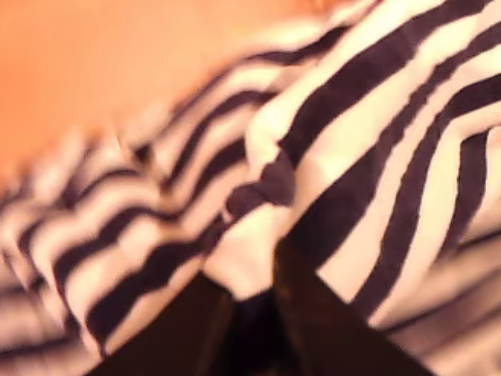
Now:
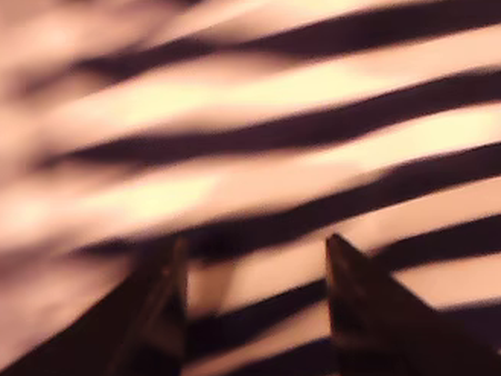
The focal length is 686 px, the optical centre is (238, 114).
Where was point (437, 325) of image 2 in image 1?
on the gripper
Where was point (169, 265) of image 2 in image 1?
on the gripper
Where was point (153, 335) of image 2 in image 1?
on the gripper
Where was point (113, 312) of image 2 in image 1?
on the gripper
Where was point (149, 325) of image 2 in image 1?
on the gripper
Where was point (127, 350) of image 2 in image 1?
on the gripper
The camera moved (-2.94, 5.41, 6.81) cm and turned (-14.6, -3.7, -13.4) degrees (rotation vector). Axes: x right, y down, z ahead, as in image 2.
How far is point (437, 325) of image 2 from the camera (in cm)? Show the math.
In image 1: it moves with the camera, so can't triangulate
Depth by eye ≈ 9.5 cm
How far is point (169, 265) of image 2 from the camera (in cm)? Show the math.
In image 1: it moves with the camera, so can't triangulate
Depth by eye ≈ 11.8 cm
